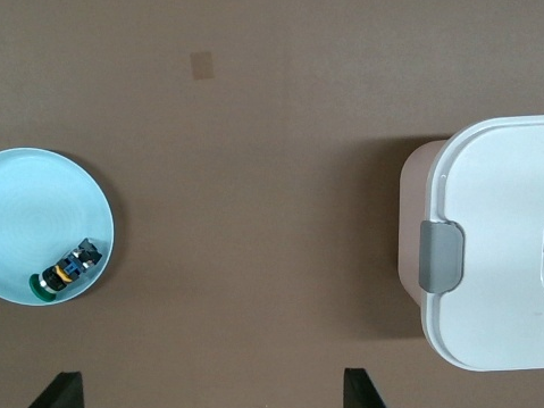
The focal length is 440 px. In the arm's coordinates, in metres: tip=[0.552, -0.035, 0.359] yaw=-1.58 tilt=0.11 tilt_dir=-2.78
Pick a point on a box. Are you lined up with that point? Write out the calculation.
Box: at (513, 242)
Going straight down, the gripper lands at: (222, 205)
Error right in the image ~ 0.257 m
Error up in the image ~ -0.013 m
Image right, in the arm's axes = (cos(yaw), sin(yaw)) = (cos(-1.58), sin(-1.58)) = (-0.009, -1.000)
Image up, in the arm's axes = (-sin(yaw), cos(yaw)) = (1.000, -0.009)
Move = error right * image right + error up * image up = 0.257 * (-0.009, -1.000) + (-0.013) * (1.000, -0.009) = (-0.015, -0.257) m
Target = tip + move = (0.552, -0.035) + (-0.015, -0.257) = (0.537, -0.292) m
Distance to move = sqrt((-0.015)**2 + (-0.257)**2) = 0.257 m
Lined up (within 0.02 m)? 0.257 >= 0.02, so no
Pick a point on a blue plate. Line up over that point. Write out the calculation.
Blue plate: at (3, 219)
Going straight down, the gripper lands at: (222, 205)
Error right in the image ~ -0.259 m
Error up in the image ~ -0.009 m
Image right, in the arm's axes = (cos(yaw), sin(yaw)) = (cos(-1.58), sin(-1.58)) = (-0.009, -1.000)
Image up, in the arm's axes = (-sin(yaw), cos(yaw)) = (1.000, -0.009)
Move = error right * image right + error up * image up = -0.259 * (-0.009, -1.000) + (-0.009) * (1.000, -0.009) = (-0.007, 0.259) m
Target = tip + move = (0.552, -0.035) + (-0.007, 0.259) = (0.545, 0.224) m
Distance to move = sqrt((-0.007)**2 + 0.259**2) = 0.259 m
Already lined up (within 0.02 m)? 0.259 >= 0.02, so no
